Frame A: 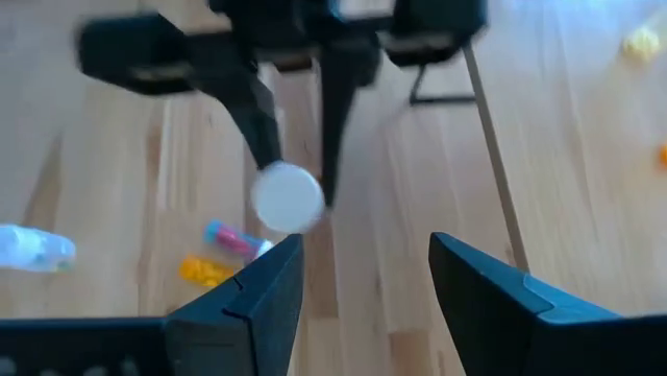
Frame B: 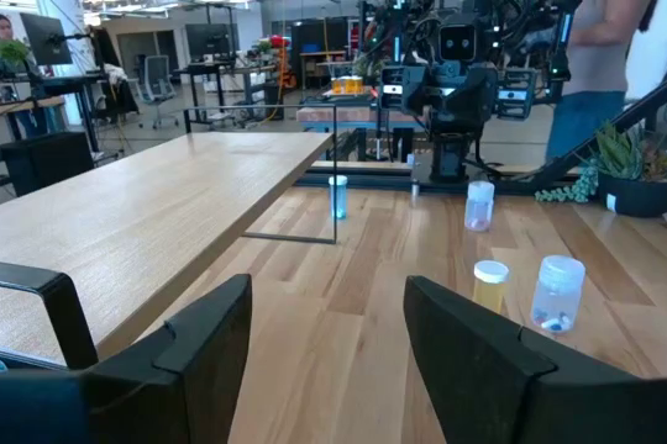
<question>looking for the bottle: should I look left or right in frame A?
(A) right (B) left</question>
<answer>(B)</answer>
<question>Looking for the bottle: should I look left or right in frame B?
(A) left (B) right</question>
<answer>(B)</answer>
